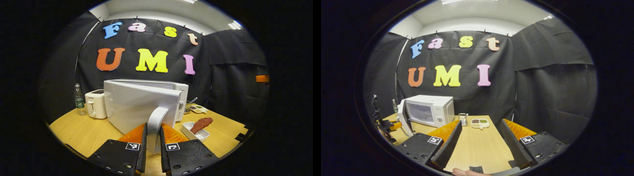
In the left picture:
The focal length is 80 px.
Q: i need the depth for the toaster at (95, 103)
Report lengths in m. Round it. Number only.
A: 0.30
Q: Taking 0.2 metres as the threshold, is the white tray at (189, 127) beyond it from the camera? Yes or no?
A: yes
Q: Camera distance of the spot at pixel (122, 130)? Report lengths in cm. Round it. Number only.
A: 23
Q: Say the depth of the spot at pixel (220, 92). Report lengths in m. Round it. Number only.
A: 0.79
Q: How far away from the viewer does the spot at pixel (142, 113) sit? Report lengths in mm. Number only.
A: 161
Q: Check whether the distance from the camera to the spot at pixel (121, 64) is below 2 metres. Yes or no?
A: yes
